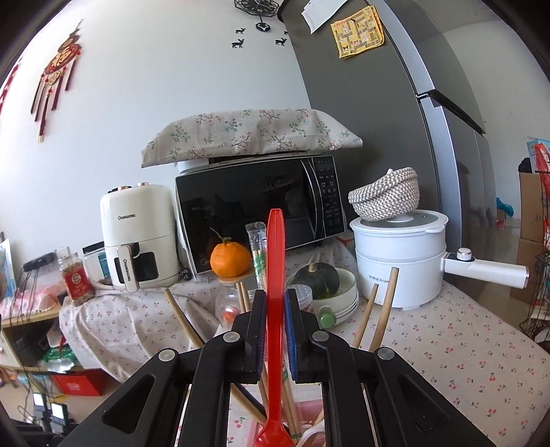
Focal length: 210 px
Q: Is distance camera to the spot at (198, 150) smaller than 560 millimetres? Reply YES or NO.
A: YES
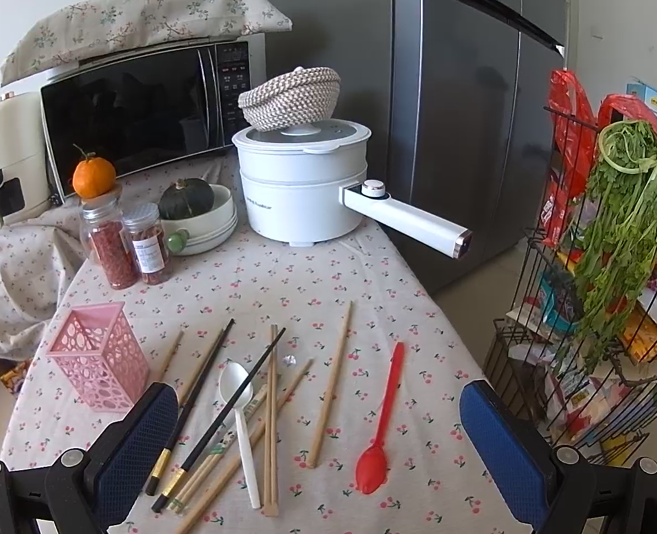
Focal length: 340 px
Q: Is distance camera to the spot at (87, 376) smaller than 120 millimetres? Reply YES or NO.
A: NO
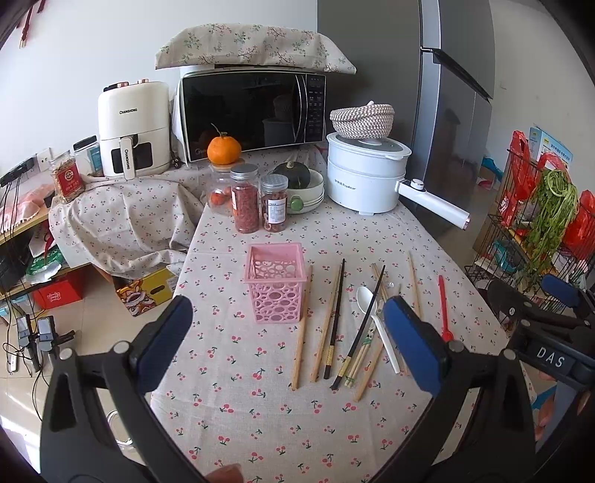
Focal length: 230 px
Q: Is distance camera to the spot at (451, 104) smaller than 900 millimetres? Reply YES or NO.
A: YES
